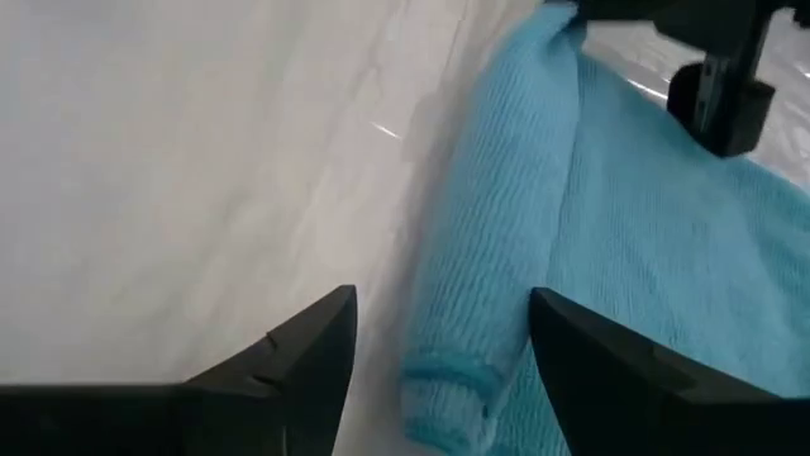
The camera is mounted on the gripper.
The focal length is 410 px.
remaining fingertip advance to the towel seen at (481,291):
0.5 centimeters
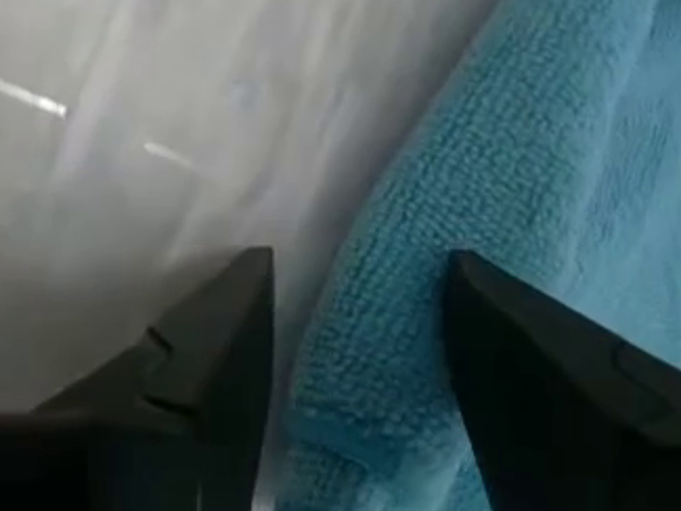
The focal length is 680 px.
remaining fingertip advance to the towel seen at (573,174):
1.4 centimeters
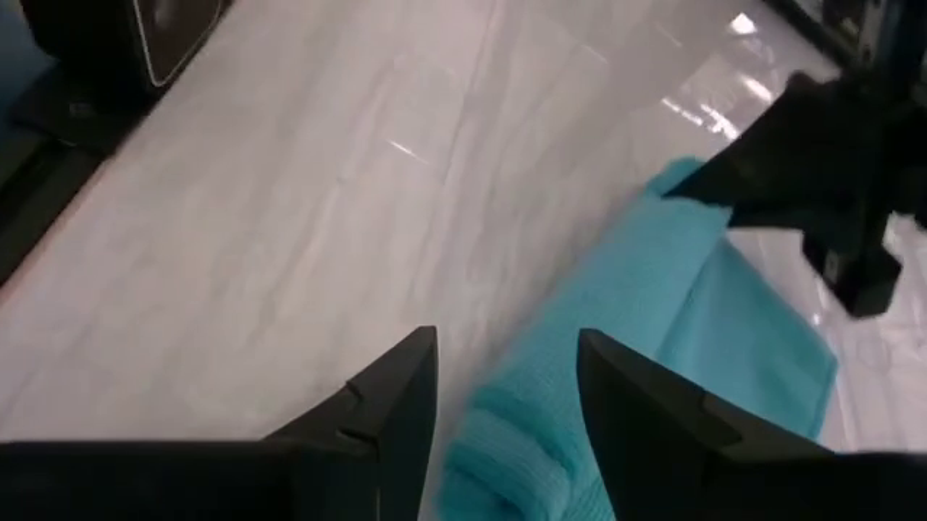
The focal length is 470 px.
remaining fingertip advance to the black box seen at (145,36):
4.2 centimeters
